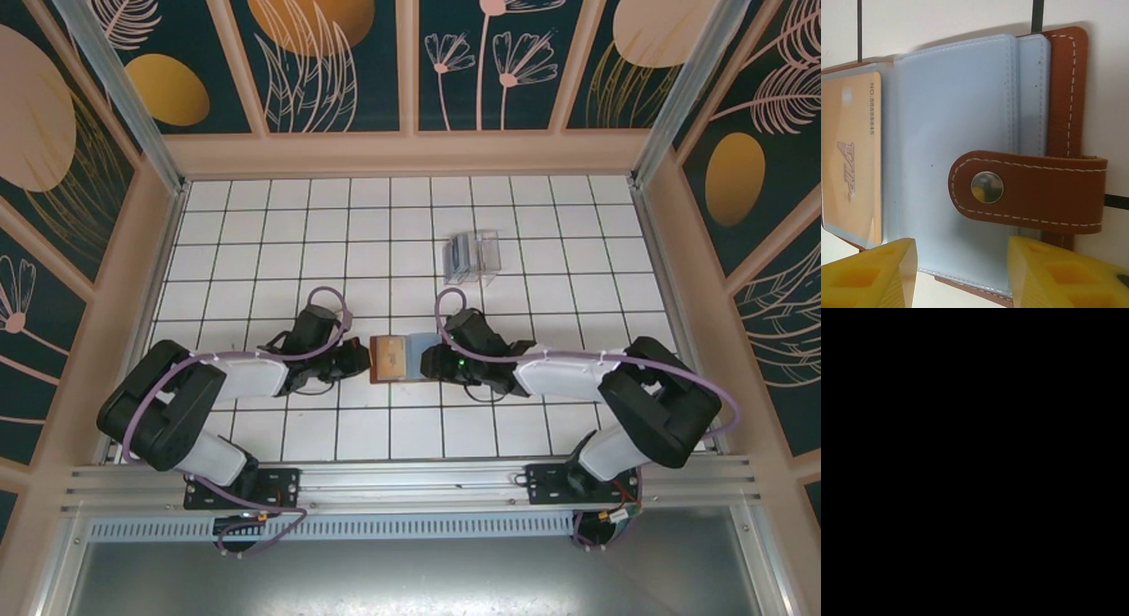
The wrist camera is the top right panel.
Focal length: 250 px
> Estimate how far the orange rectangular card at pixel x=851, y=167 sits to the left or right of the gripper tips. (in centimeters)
5.8 cm to the left
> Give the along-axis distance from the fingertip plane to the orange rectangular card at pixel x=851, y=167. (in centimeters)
About 5.0 cm
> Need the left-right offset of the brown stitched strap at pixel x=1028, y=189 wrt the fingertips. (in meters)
0.019 m to the right
